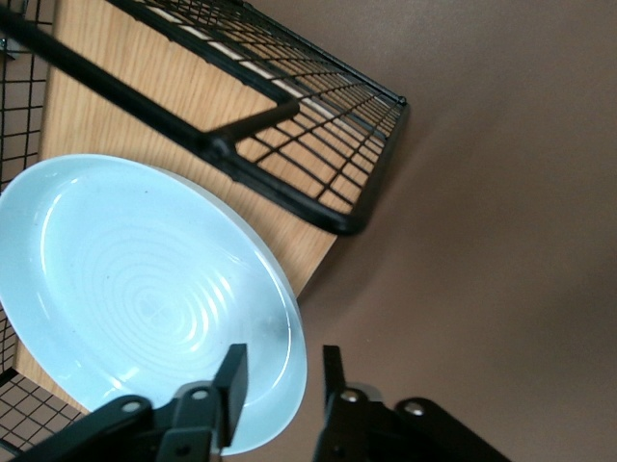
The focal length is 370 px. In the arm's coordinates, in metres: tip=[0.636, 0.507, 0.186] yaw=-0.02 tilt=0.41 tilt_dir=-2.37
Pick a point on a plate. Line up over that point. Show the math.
Plate: pixel (133, 276)
Where the gripper would land: (295, 350)
Gap right in the image ≈ -0.093 m
Gap up in the image ≈ 0.021 m
Image right, in the arm's axes = (cos(yaw), sin(yaw)) = (cos(-0.02), sin(-0.02)) = (1.000, -0.020)
Image up, in the arm's axes = (-sin(yaw), cos(yaw)) = (0.020, 1.000)
Move = gap right · image right + gap up · image up = -0.093 · (1.000, -0.020) + 0.021 · (0.020, 1.000) = (-0.093, 0.023) m
Target = tip + move = (0.636, 0.507) + (-0.093, 0.023) = (0.543, 0.530) m
Distance to move = √((-0.093)² + 0.023²) = 0.096 m
Lined up before moving (within 0.02 m)? 0.096 ≥ 0.02, so no
